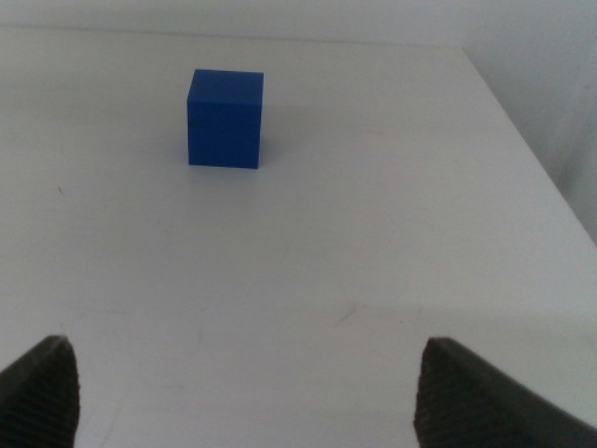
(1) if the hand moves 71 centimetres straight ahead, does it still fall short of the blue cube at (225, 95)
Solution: No
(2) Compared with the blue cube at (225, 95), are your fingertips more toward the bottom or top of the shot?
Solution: The fingertips are closer to the bottom edge than the blue cube at (225, 95).
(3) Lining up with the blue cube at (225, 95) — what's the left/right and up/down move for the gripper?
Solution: Shift it 0.5 centimetres left and 1.9 centimetres up.
